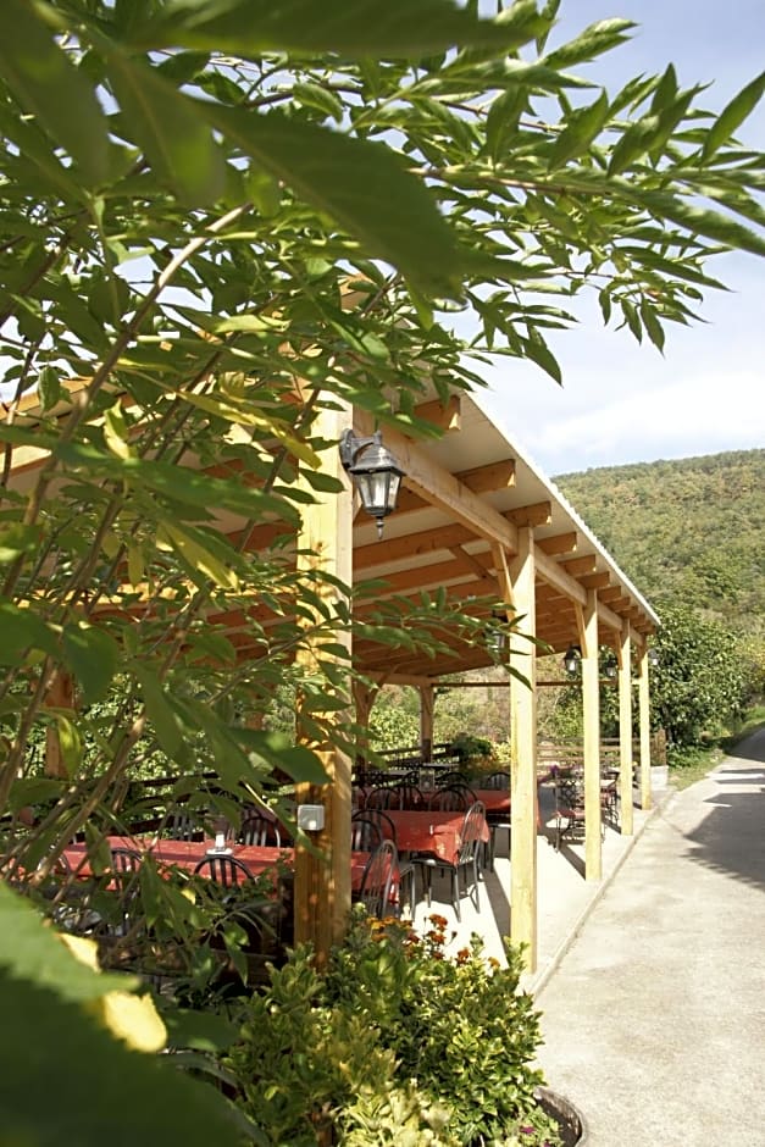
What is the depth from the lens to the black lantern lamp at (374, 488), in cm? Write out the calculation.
Opposite edges: (348, 429), (389, 516)
Physical size across the view ~ 34.8 cm
Size in pixels = sqrt((389 - 348)**2 + (516 - 429)**2) = 96 px
Focal length ~ 910 px
Depth = focal length * physical size / size in pixels = 910 * 34.8 / 96 = 329.9 cm
